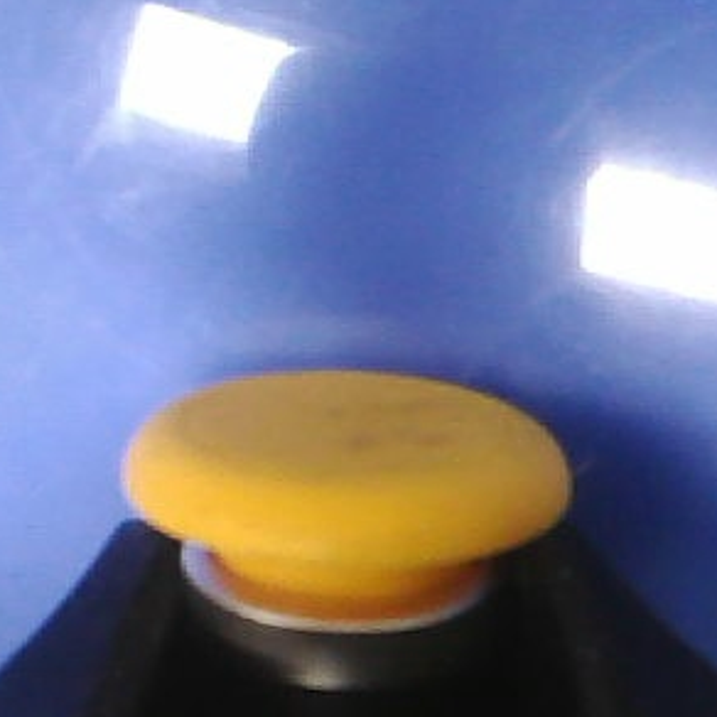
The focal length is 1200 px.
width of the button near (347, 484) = 3.9 cm.
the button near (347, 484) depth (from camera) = 9.8 cm.
